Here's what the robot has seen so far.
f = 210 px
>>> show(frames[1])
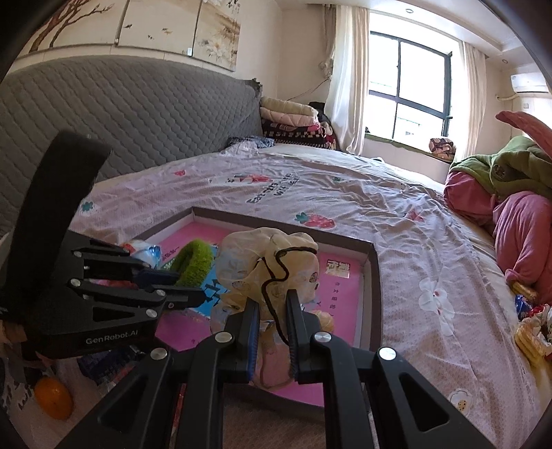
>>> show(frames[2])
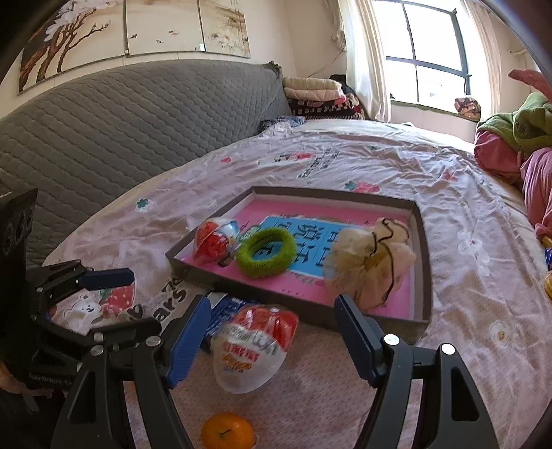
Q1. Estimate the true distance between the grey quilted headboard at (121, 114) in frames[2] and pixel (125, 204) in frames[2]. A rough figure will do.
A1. 40 centimetres

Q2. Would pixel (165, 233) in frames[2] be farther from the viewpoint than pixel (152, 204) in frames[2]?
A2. No

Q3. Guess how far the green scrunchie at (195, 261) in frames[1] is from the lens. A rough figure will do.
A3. 18 centimetres

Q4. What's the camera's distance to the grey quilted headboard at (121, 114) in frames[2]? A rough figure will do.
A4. 54 centimetres

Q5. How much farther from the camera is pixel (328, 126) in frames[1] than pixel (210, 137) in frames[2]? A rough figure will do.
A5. 99 centimetres

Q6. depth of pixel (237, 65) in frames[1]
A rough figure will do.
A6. 143 centimetres

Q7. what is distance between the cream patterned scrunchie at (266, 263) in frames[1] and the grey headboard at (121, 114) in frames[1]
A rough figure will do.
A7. 91 centimetres

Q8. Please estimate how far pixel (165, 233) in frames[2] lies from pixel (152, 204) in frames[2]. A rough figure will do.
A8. 18 centimetres

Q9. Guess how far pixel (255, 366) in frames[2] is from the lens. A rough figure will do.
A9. 12 centimetres

